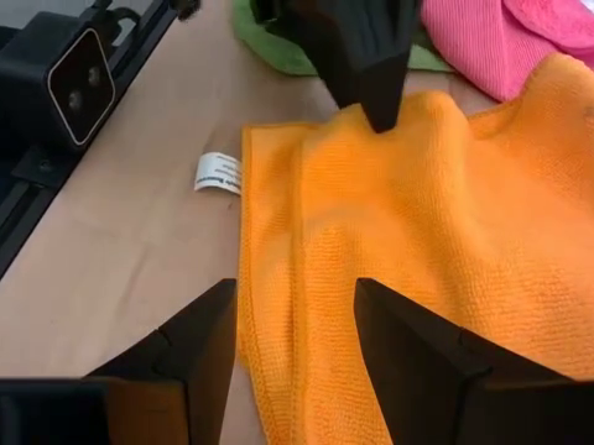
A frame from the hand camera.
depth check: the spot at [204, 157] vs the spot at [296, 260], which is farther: The spot at [204, 157].
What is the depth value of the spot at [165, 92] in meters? 0.234 m.
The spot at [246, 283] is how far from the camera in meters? 0.173 m.
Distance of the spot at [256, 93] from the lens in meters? 0.248 m.
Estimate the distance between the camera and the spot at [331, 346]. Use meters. 0.160 m.
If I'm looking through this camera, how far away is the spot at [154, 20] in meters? 0.265 m.
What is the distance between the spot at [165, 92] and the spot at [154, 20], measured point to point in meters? 0.070 m.
